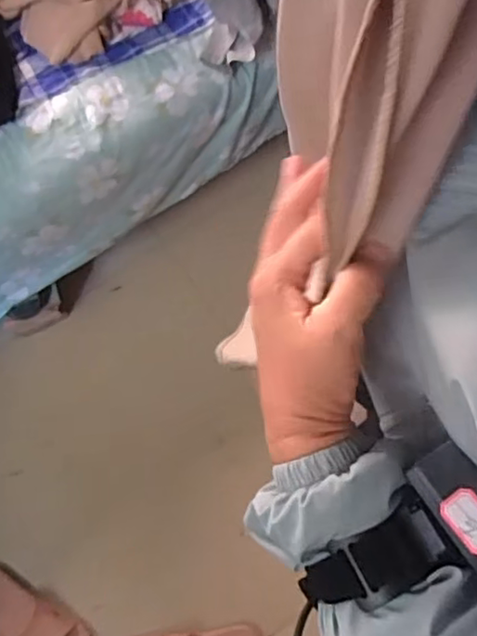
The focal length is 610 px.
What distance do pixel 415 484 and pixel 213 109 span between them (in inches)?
34.25

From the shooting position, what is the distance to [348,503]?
0.299m

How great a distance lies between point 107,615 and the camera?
1.195 meters

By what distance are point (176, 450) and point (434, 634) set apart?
3.513 feet

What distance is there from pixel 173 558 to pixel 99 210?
0.689 m

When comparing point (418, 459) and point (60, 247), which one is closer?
point (418, 459)

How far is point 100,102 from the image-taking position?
0.998m

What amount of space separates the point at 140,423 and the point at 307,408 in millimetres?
1091

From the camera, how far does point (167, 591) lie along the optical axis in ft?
3.998

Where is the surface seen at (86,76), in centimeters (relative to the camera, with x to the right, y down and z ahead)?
(-26.4, -42.0, 101.0)

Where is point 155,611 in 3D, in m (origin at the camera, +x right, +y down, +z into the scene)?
(-0.157, 0.541, 1.204)

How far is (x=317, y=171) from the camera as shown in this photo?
351mm

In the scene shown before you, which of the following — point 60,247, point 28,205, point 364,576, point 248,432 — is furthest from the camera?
point 248,432

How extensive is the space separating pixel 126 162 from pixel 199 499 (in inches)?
27.51

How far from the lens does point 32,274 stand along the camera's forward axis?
1135 mm

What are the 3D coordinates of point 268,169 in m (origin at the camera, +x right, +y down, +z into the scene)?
(0.069, -0.346, 1.372)

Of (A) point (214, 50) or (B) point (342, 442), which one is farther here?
(A) point (214, 50)

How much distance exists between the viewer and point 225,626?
1201 mm

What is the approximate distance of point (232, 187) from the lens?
1376 millimetres

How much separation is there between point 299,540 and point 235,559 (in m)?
1.003

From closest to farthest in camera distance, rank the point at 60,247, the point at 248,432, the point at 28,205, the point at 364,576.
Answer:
the point at 364,576
the point at 28,205
the point at 60,247
the point at 248,432

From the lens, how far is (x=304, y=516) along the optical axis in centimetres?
30.4
